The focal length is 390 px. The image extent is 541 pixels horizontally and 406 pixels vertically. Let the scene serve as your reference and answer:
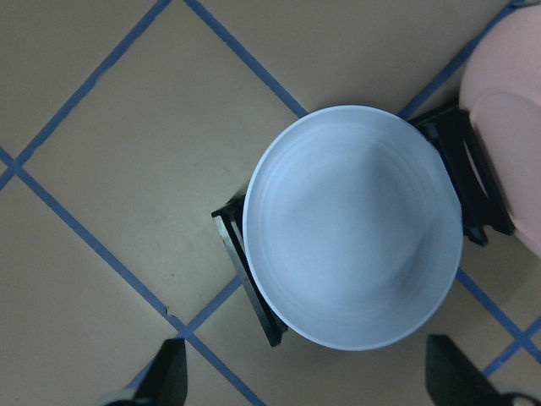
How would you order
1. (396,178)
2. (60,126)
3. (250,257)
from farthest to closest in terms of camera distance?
(60,126) > (396,178) > (250,257)

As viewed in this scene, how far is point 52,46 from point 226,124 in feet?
0.592

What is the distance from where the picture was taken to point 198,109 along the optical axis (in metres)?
0.375

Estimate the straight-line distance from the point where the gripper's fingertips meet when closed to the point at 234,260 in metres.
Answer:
0.183

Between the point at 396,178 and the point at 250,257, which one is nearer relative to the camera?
the point at 250,257

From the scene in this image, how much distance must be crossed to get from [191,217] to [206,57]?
15.4 cm

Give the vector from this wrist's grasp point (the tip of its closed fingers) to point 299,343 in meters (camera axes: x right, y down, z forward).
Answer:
(0.015, 0.084, 0.237)

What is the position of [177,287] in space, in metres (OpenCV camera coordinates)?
(-0.095, 0.083, 0.393)

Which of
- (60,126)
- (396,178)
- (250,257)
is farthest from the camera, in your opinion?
(60,126)

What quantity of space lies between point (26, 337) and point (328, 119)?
0.372 meters

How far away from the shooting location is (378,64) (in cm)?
36.7

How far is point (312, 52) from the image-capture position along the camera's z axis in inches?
14.45

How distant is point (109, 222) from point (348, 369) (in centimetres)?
28.2

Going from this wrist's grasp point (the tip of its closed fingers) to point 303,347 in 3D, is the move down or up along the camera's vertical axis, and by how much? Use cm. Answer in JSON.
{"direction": "down", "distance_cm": 8.7}

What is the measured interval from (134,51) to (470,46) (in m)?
0.314

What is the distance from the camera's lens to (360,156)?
35.5cm

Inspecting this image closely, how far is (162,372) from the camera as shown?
0.399ft

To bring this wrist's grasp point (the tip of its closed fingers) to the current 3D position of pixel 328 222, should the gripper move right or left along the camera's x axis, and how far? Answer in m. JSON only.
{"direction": "right", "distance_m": 0.039}

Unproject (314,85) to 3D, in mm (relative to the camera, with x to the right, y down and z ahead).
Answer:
(39, -113, 370)

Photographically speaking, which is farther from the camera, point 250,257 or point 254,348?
point 254,348

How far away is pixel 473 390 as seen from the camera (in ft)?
0.365

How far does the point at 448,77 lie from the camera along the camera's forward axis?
0.367 m

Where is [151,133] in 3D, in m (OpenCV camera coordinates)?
(-0.117, -0.069, 0.378)

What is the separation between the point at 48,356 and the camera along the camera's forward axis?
403 millimetres

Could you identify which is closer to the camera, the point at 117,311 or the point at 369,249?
the point at 369,249

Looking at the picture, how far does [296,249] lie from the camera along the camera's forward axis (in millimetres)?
363

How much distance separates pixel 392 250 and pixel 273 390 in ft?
0.617
